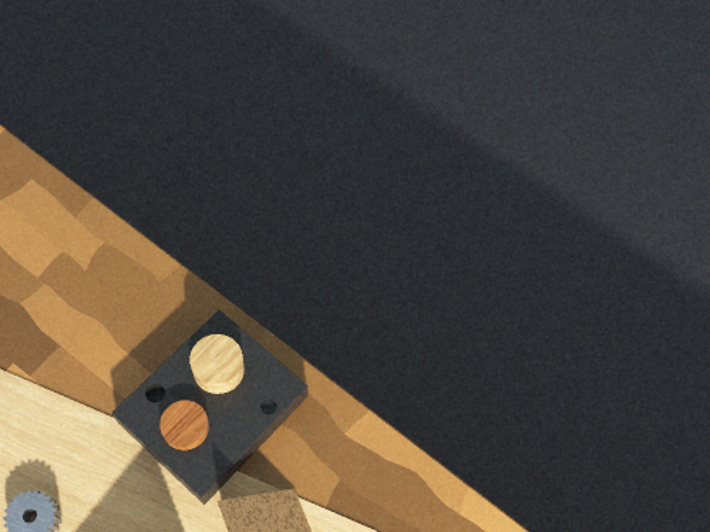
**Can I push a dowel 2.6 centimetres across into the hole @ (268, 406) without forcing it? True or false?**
false

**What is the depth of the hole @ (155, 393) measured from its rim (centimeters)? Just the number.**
1.5

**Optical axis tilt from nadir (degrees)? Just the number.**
27

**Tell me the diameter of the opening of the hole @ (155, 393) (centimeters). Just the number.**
1.7

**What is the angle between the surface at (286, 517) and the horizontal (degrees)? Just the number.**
45

